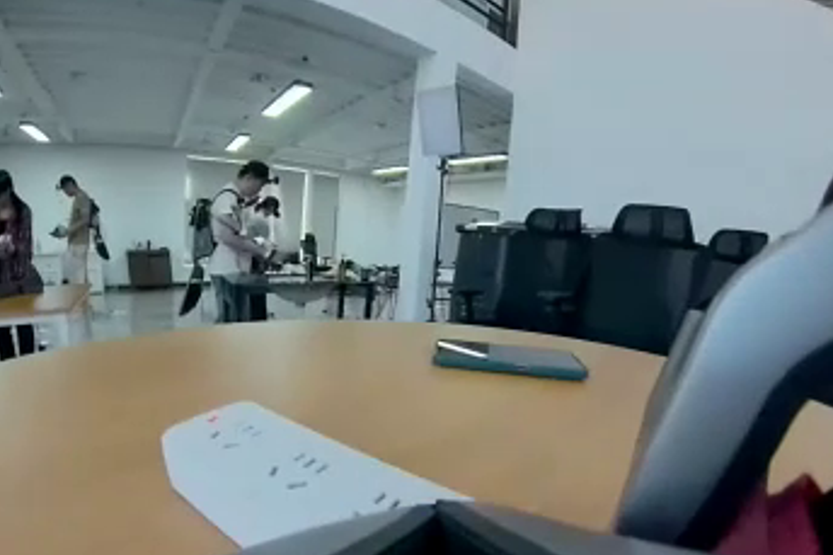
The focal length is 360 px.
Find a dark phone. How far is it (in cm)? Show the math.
Pixel: (509, 357)
Opposite edges: (433, 351), (587, 368)
Size in the image = √((587 − 433)² + (368 − 351)²) = 155 px
Actual size ≈ 17.1 cm
Distance from the camera = focal length × actual size / size in the image = 360 × 17.1 / 155 = 39.7 cm
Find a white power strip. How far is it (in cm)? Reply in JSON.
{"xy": [299, 471], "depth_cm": 15.0}
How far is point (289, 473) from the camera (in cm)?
14.8
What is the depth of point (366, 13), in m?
2.279
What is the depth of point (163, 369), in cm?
28.5
